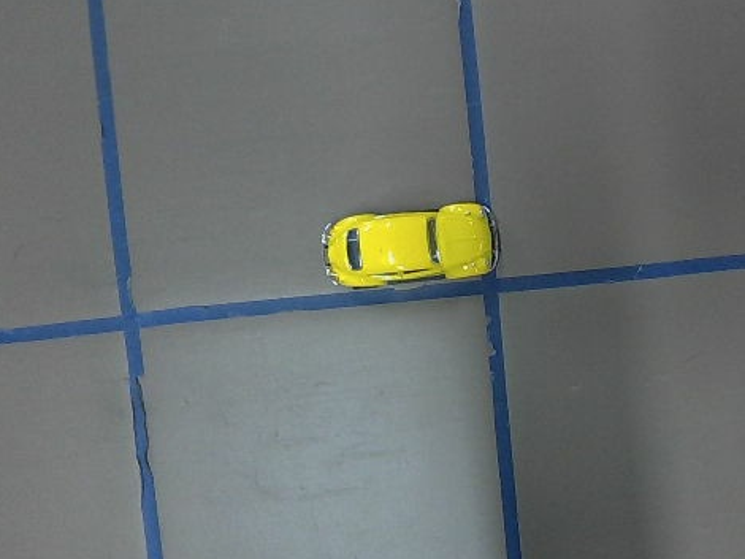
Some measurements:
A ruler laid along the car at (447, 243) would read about 11.3 centimetres.
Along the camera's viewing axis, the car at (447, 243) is 46.2 centimetres out.
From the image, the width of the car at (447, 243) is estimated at 4.2 centimetres.
